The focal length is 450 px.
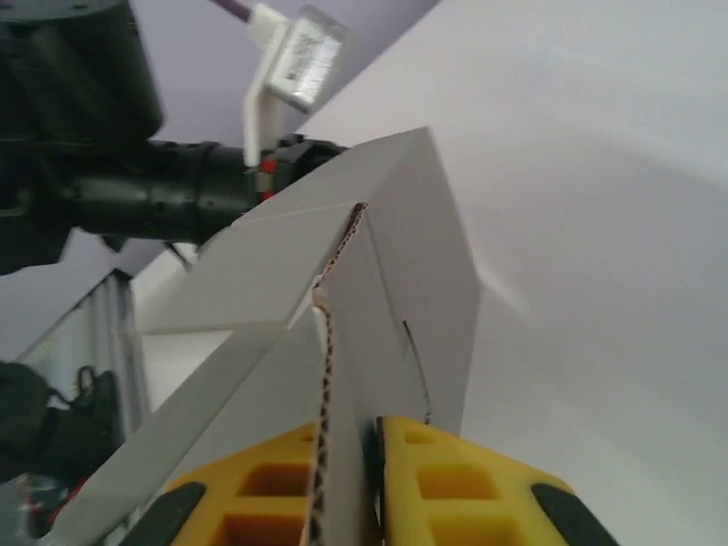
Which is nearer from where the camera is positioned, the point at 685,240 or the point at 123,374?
the point at 685,240

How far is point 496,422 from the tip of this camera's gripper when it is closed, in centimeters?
22.8

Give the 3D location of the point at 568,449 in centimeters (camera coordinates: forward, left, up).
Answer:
(26.5, -12.1, -10.7)

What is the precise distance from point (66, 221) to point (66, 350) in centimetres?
46.7

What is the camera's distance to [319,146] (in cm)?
24.3

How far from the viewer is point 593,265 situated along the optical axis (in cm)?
32.0

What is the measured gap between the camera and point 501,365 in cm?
31.5

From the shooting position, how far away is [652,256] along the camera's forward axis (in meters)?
0.302

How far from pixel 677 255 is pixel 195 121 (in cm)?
59.2

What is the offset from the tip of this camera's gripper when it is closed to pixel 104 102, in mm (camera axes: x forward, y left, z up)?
(114, 125, 115)

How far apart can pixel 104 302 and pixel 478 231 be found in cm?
53.4

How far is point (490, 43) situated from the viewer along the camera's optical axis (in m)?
0.538

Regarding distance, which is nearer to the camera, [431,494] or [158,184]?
[431,494]

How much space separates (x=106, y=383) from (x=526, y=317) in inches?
18.05

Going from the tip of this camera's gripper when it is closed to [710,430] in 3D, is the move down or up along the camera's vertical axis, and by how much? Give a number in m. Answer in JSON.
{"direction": "down", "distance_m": 0.050}

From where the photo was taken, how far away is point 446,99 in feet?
1.710

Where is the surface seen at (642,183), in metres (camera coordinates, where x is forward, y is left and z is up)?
(0.335, -0.210, 0.067)

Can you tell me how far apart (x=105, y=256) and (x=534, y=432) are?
0.620 metres

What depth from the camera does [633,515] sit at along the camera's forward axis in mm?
234

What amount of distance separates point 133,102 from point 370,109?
42.0 cm

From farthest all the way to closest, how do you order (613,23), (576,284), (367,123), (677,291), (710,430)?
(367,123), (613,23), (576,284), (677,291), (710,430)

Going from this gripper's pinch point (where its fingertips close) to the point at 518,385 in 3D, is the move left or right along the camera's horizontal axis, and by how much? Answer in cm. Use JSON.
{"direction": "right", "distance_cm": 10.2}

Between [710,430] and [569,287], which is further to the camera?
[569,287]

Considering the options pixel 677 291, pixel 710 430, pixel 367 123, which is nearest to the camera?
pixel 710 430

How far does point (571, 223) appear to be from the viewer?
34.7 cm

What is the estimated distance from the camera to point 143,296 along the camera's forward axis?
0.615 meters

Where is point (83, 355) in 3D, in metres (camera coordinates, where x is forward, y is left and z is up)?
(0.576, 0.370, -0.109)
